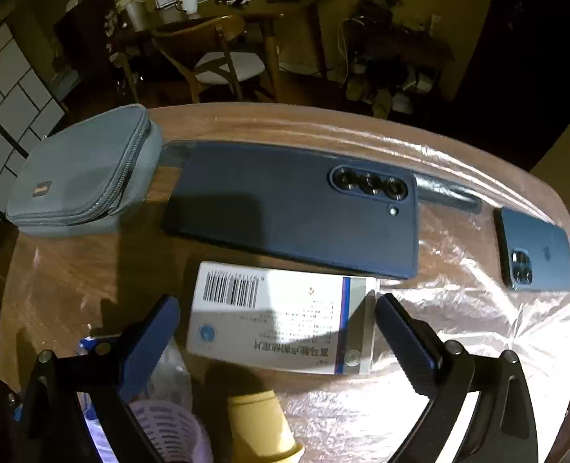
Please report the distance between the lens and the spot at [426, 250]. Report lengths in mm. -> The camera is 137mm from the spot at [426, 250].
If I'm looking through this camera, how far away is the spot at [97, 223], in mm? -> That's 146mm.
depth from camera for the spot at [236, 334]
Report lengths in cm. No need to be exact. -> Estimated at 11cm.
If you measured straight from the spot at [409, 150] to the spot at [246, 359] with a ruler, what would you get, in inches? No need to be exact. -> Roughly 7in.
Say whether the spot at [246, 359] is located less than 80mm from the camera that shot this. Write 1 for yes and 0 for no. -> 0
